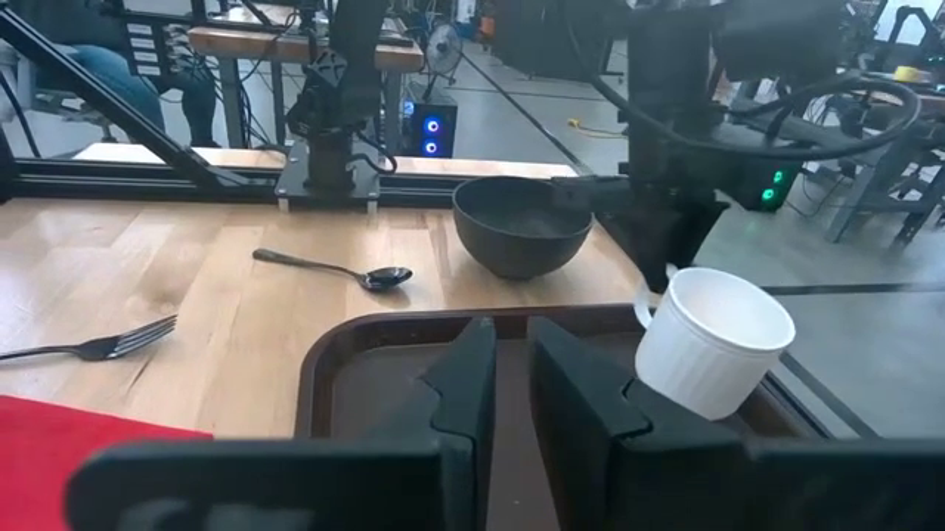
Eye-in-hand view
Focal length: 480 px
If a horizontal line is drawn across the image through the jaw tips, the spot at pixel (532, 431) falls below it.
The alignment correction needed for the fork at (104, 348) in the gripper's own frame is 0.29 m to the left and 0.13 m down.
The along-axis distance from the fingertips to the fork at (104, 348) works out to 0.21 m.
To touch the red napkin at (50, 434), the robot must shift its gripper 0.26 m to the left, 0.14 m down and 0.13 m forward.
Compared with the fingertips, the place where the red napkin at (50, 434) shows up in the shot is lower.
